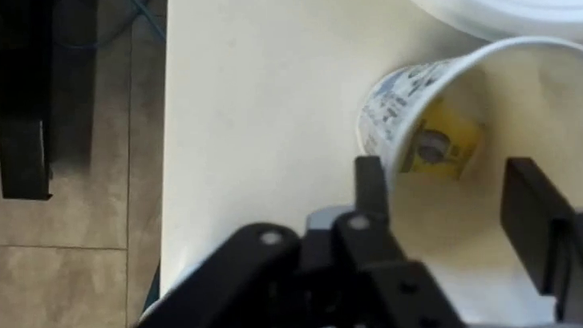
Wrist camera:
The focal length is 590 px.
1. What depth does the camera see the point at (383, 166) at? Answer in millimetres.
Around 170 mm.
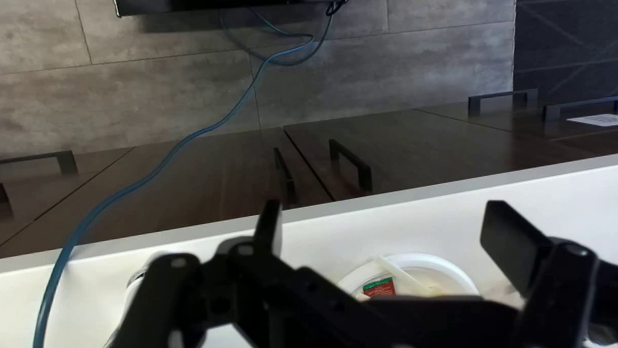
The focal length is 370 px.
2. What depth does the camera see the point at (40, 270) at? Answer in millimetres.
Around 375 mm.
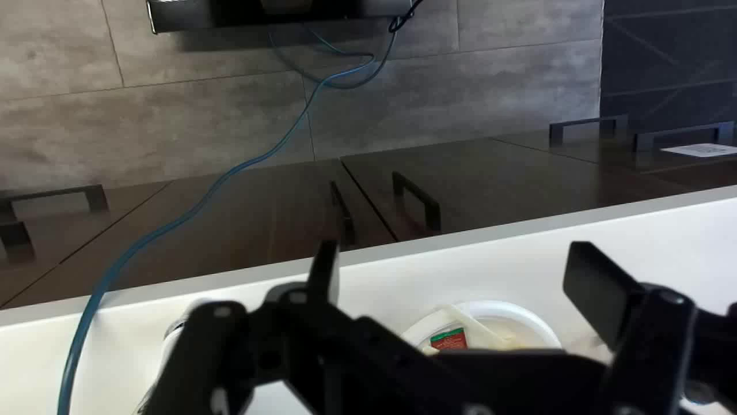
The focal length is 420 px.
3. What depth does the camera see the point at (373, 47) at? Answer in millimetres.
Around 1239 mm.
